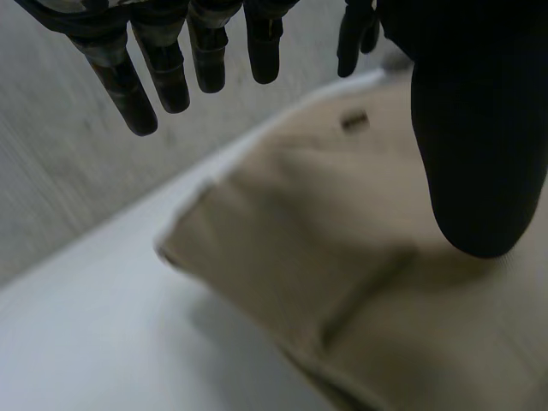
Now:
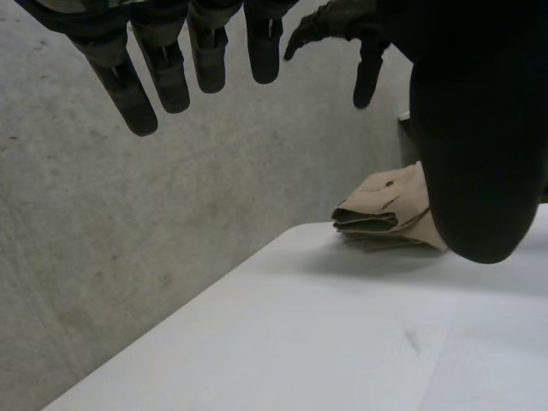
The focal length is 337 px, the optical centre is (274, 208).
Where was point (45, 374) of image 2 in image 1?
[41, 228]
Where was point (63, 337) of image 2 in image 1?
[54, 191]
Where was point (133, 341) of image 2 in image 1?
[137, 202]
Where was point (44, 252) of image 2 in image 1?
[9, 89]
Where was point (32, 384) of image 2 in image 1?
[28, 236]
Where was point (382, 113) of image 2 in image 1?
out of view
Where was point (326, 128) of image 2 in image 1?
out of view
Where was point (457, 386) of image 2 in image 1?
out of view
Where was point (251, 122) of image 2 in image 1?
out of view
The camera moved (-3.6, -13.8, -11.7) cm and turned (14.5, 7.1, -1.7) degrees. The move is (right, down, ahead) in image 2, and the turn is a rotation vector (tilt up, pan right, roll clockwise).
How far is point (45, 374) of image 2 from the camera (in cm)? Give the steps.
Same point in image 1: (41, 228)
Lens distortion: small
With the camera's turn undone = (41, 228) rotated by (-14.5, -7.1, 1.7) degrees = (-43, 315)
Disparity in x = -43 - 45 = -88 px
Pixels from centre = -43 - 274 = -317 px
Depth = (focal length * move right - pixels from centre * move ahead) / disparity = (337 * (-3.6) - (-317) * (-11.7)) / (-88) = (-1213.2 - 3708.9) / (-88) = -4922.1 / (-88) = 55.9 cm
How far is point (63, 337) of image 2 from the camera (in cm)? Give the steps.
Same point in image 1: (54, 191)
Lens distortion: small
With the camera's turn undone = (54, 191) rotated by (-14.5, -7.1, 1.7) degrees = (-17, 272)
Disparity in x = -17 - 63 = -80 px
Pixels from centre = -17 - 274 = -291 px
Depth = (focal length * move right - pixels from centre * move ahead) / disparity = (337 * (-3.6) - (-291) * (-11.7)) / (-80) = (-1213.2 - 3404.7) / (-80) = -4617.9 / (-80) = 57.7 cm
